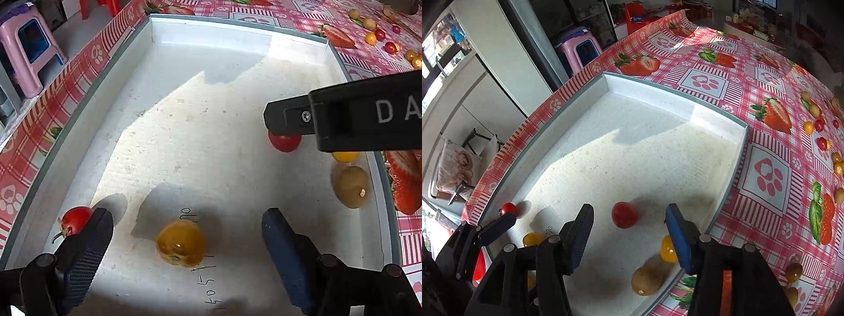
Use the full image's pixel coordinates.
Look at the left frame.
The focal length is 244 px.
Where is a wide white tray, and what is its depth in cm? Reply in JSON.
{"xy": [224, 31], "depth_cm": 24.7}
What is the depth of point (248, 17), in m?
0.330
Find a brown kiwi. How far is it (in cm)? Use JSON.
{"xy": [351, 187], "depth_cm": 12.8}
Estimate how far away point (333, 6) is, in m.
0.401
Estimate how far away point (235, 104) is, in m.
0.198
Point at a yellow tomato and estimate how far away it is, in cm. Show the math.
Position in the image: (181, 248)
Edge pixels: (155, 240), (206, 244)
Span in pixels = sqrt((206 - 155)^2 + (244 - 240)^2) = 51 px
True span ≈ 2.5 cm
Depth = focal length * true span / span in pixels = 244 * 2.5 / 51 = 12.0 cm
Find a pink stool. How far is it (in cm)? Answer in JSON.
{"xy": [27, 50], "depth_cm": 104.9}
